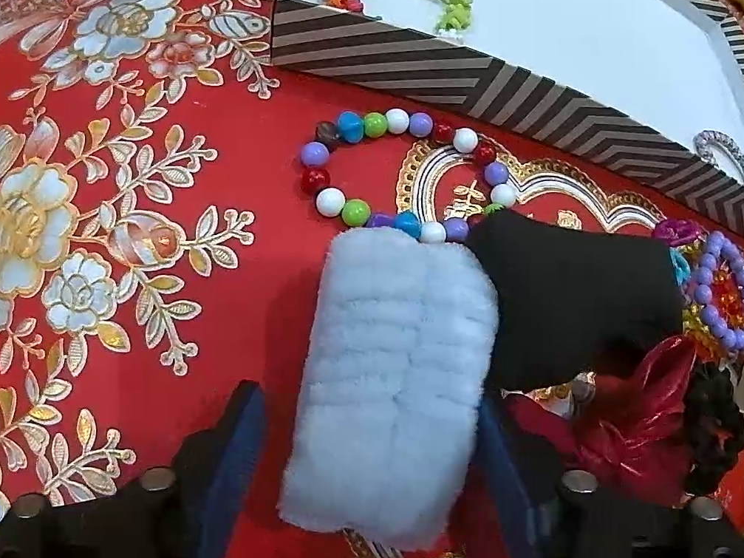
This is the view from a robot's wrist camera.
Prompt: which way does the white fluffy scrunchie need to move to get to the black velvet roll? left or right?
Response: Right.

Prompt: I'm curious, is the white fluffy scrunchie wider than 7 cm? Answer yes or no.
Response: No.

